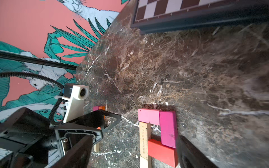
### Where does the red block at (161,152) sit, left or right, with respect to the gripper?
right

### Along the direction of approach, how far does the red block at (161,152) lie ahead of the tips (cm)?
5.1 centimeters

